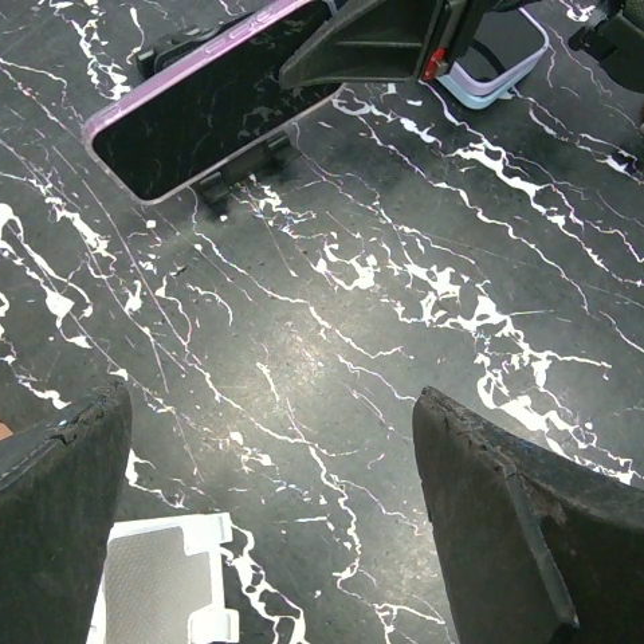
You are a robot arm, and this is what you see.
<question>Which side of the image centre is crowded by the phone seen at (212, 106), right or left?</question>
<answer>left</answer>
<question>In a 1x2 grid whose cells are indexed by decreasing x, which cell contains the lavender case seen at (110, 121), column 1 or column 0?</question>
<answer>column 1</answer>
